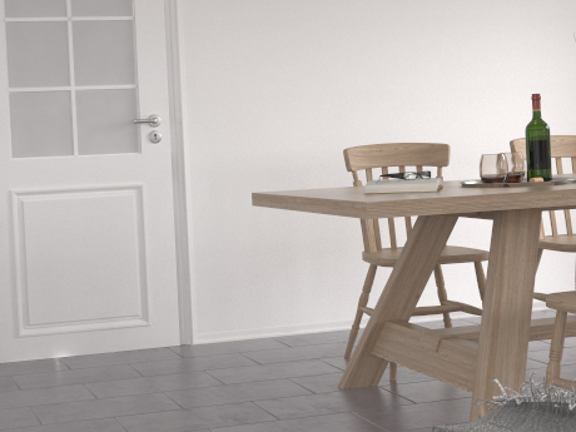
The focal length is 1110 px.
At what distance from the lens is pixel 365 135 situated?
5485 mm

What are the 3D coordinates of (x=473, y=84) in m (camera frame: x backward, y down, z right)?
(-5.68, -0.67, 0.94)

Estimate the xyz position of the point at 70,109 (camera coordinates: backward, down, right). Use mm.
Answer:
(-4989, -485, -990)

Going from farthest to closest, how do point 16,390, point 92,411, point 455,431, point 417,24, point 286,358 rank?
point 417,24, point 286,358, point 16,390, point 92,411, point 455,431

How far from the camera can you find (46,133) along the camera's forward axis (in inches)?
195

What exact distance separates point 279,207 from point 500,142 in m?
2.26

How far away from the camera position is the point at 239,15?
17.1 feet

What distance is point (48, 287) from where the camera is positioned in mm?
4971

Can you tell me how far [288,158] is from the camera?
5.35 m

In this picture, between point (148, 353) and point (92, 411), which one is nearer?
point (92, 411)

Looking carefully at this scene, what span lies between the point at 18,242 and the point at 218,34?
1.34 m

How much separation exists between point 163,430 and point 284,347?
146 centimetres

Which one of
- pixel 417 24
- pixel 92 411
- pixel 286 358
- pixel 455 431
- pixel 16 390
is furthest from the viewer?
pixel 417 24

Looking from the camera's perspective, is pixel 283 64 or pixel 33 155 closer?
pixel 33 155

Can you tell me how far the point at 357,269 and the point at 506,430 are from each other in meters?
3.82

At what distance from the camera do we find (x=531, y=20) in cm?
578

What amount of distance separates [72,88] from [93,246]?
0.73m

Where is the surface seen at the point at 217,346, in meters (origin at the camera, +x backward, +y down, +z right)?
(-5.15, 0.60, -0.33)

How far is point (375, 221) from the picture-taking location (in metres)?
4.72

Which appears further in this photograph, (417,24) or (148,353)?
(417,24)

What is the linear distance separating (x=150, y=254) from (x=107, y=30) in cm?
106

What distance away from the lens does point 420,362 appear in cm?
382

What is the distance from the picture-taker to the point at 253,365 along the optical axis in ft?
15.4
